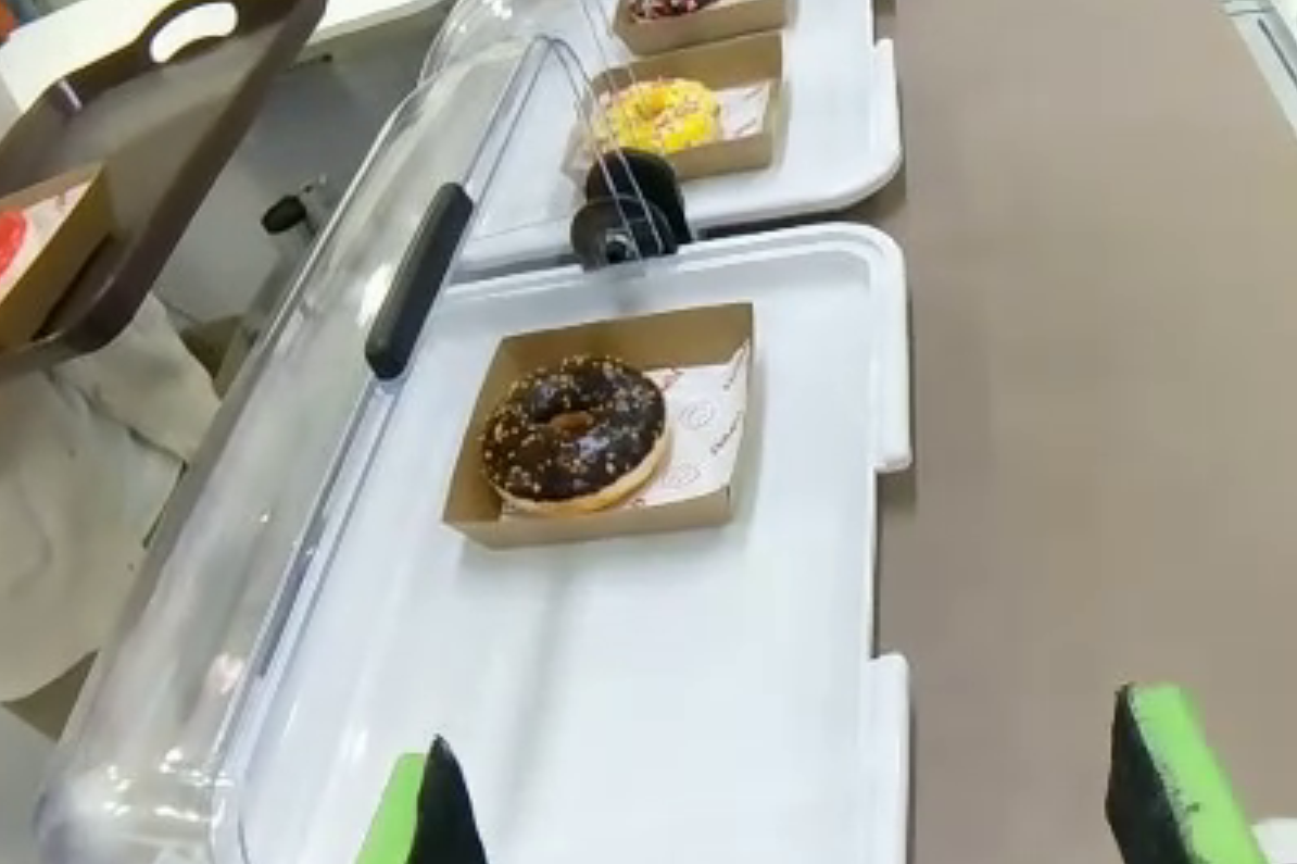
the chocolate donut located at <578, 432> est. width (cm) = 9.1
point-to-point distance the chocolate donut located at <578, 432>–the white display tray located at <672, 722> (cm) = 15.9
nearest pick (the brown cardboard box located at <702, 334>, the white display tray located at <672, 722>) = white display tray
depth reading for the chocolate donut located at <578, 432> (cm) = 56.2
